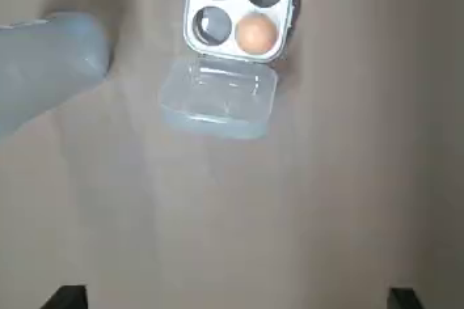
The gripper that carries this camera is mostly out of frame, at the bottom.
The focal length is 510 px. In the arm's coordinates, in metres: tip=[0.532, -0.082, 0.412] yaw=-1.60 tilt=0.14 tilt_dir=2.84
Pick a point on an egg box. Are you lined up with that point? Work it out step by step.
Egg box: at (218, 93)
Spot straight below the gripper: (281, 78)
Offset right in the image: about -0.056 m
Offset up in the image: about -0.001 m
Image right, in the arm's axes = (cos(yaw), sin(yaw)) = (cos(-1.60), sin(-1.60)) = (-0.029, -1.000)
Image up, in the arm's axes = (-sin(yaw), cos(yaw)) = (1.000, -0.029)
Move = offset right * image right + offset up * image up = -0.056 * (-0.029, -1.000) + (-0.001) * (1.000, -0.029) = (0.001, 0.056) m
Goal = tip + move = (0.532, -0.082) + (0.001, 0.056) = (0.533, -0.026) m
Length of the move = sqrt(0.001^2 + 0.056^2) = 0.056 m
Lined up (within 0.02 m)? 0.056 >= 0.02, so no
